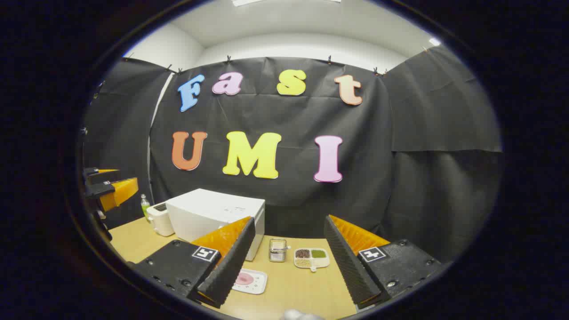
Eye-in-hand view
Question: Less than 39 cm from the camera: is that where the spot at pixel <297, 61> is? (Y/N)
Answer: N

Question: Less than 100 cm from the camera: is that where the small rack at <278, 250> is? (Y/N)
Answer: Y

Question: Less than 40 cm from the camera: is that where the spot at pixel <266, 204> is? (Y/N)
Answer: N

